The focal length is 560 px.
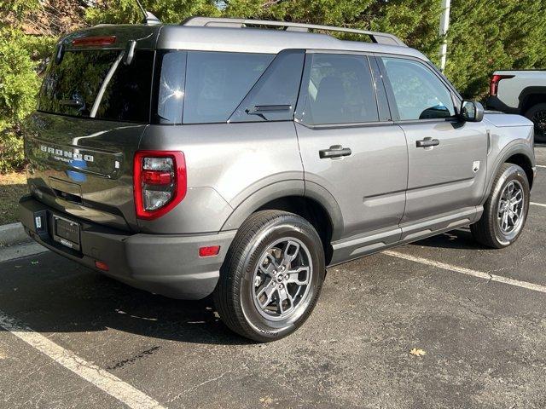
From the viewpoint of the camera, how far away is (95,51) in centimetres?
344

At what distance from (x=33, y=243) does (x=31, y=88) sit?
2126 millimetres

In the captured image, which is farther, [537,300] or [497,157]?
[497,157]

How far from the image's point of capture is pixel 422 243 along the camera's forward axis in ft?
18.2

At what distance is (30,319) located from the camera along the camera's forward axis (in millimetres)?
3809

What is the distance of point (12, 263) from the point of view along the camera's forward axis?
4836 mm

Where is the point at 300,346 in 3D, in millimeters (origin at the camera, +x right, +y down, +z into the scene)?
(172, 879, 3486)

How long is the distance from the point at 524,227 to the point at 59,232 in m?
4.64

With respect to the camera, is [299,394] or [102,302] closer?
[299,394]

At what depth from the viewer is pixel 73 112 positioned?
11.5ft

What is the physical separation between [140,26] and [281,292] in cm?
181

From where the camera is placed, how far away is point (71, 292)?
4.24 meters

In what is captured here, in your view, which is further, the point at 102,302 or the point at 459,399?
the point at 102,302

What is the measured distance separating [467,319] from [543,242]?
2.22 m

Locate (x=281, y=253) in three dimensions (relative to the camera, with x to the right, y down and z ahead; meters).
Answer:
(0.05, 0.31, 3.56)

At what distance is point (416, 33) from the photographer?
11.9 m

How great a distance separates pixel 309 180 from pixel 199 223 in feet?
2.65

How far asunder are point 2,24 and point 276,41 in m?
4.54

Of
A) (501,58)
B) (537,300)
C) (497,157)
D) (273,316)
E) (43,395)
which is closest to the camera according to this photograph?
(43,395)

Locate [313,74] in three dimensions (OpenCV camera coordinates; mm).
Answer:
(265, -852, 3691)

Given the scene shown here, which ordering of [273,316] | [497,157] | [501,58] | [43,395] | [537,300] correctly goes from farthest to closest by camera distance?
1. [501,58]
2. [497,157]
3. [537,300]
4. [273,316]
5. [43,395]

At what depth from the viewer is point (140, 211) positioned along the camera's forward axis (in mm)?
3023

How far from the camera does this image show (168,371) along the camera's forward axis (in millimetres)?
3170
